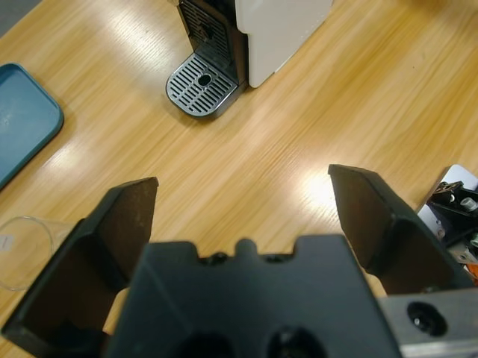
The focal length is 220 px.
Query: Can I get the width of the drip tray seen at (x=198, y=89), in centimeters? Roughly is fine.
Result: Around 9 cm
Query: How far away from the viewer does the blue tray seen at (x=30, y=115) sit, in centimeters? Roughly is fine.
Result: Around 32 cm
